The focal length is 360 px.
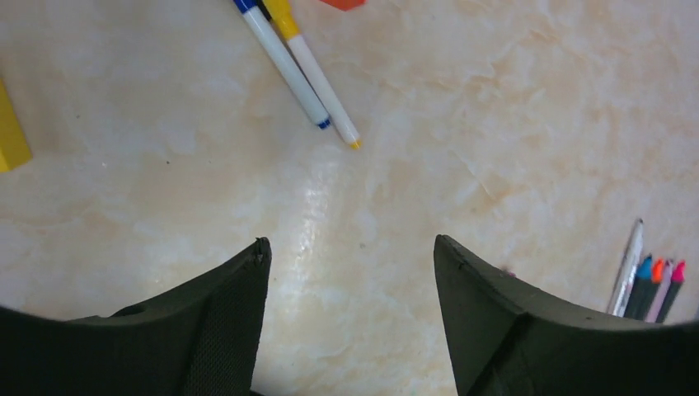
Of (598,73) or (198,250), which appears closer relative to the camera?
(198,250)

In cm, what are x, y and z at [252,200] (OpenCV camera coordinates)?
(-6.1, 0.1, 21.0)

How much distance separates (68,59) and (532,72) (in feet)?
0.959

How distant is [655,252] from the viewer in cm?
45.1

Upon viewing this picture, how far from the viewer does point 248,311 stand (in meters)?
0.113

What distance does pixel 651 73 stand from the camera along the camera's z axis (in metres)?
0.339

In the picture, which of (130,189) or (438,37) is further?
(438,37)

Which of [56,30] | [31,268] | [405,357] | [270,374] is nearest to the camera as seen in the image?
[56,30]

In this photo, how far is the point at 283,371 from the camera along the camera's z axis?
0.839 feet

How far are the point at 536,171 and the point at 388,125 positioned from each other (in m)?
0.156

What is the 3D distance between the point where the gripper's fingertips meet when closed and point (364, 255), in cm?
11.0

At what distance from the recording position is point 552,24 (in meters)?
0.269

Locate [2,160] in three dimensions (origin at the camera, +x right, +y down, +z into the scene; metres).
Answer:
(-0.138, -0.015, 0.138)

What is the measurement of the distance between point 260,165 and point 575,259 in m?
0.346

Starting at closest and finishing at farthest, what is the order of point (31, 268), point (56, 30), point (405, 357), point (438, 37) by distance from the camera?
point (56, 30) < point (31, 268) < point (438, 37) < point (405, 357)

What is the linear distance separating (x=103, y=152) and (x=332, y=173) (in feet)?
0.400

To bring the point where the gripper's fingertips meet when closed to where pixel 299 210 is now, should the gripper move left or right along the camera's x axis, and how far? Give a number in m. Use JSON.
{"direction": "left", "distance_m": 0.035}

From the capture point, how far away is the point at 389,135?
0.237m

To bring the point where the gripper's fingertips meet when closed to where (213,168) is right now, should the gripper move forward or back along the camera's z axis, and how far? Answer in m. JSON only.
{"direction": "forward", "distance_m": 0.047}

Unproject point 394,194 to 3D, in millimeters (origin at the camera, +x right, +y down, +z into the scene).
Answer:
(28, -3, 252)

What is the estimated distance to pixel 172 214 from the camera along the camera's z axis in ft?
0.635

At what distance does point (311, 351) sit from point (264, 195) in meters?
0.126

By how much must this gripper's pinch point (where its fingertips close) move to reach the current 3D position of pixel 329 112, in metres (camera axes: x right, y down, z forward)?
(-0.016, -0.070, 0.063)

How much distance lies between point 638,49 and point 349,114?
292 millimetres

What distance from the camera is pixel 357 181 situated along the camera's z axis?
0.236 meters

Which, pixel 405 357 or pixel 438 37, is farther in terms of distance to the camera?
pixel 405 357

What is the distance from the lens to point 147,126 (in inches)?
6.95
